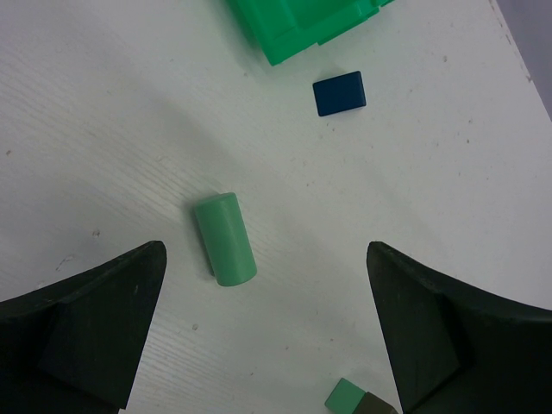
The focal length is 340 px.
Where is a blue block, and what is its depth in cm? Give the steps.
Pixel: (340, 94)
Opposite edges: (316, 100), (363, 88)
Size in the image = sqrt((363 - 316)**2 + (100 - 88)**2) = 49 px
Real size ~ 4.1 cm
Distance from the camera = focal length * real size / size in the image = 340 * 4.1 / 49 = 28.4 cm
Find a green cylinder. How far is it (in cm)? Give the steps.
Pixel: (219, 217)
Opposite edges: (213, 197), (238, 284)
Size in the image = sqrt((238 - 213)**2 + (284 - 197)**2) = 91 px
Real size ~ 6.0 cm
Distance from the camera = focal length * real size / size in the image = 340 * 6.0 / 91 = 22.4 cm
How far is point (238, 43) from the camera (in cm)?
24.8
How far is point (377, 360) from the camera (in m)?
0.34
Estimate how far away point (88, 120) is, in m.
0.20
